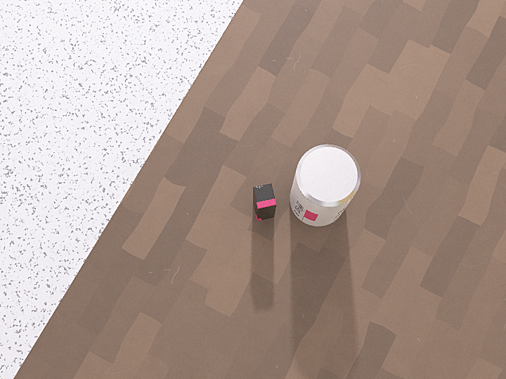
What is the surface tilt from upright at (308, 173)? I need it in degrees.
90
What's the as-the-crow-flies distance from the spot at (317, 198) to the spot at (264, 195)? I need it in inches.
2.8
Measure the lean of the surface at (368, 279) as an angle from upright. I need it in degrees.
90
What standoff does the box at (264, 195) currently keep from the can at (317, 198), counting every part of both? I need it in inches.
0.9
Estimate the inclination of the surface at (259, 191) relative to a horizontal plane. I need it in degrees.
0
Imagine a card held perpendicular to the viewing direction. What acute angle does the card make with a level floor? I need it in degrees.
13
